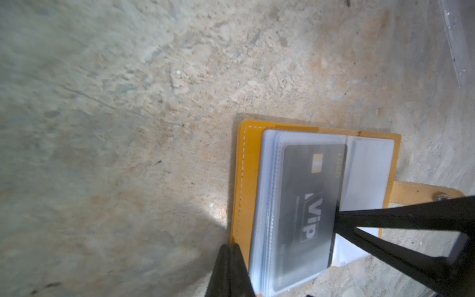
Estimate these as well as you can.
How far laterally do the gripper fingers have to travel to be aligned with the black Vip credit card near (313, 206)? It comes to 5.1 cm to the right.
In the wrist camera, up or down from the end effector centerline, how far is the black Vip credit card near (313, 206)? 1.6 cm up relative to the gripper axis.
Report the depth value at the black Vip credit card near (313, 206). Approximately 10.3 cm.
